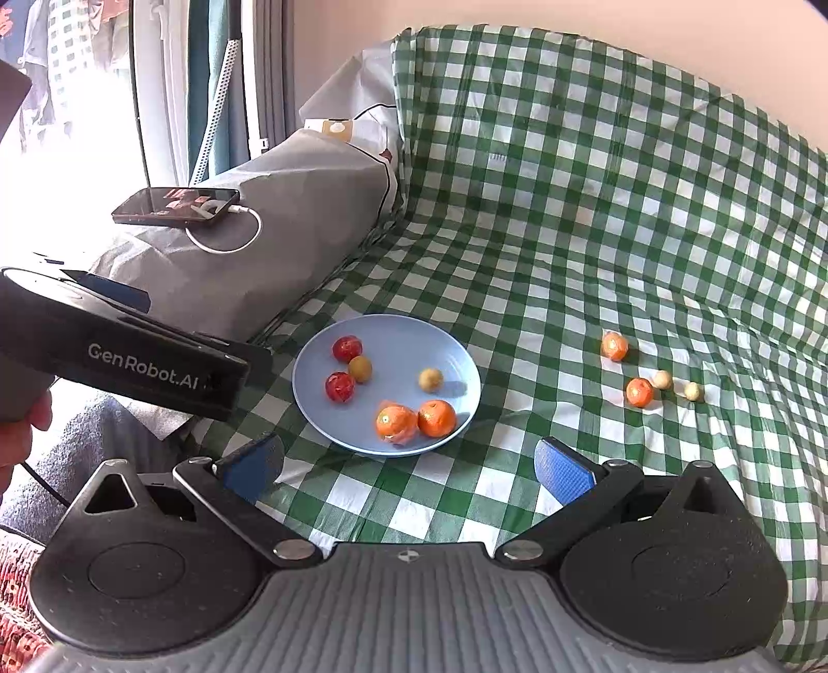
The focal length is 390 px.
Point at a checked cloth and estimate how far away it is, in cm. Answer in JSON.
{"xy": [585, 188], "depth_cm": 61.4}
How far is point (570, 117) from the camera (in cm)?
56.3
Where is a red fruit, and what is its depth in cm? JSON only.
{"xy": [340, 384], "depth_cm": 38.4}
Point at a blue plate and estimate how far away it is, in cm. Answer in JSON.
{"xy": [401, 347], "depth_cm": 45.7}
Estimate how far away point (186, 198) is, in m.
0.370
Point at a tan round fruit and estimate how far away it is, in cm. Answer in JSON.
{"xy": [360, 367], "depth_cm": 41.1}
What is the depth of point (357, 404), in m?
0.393
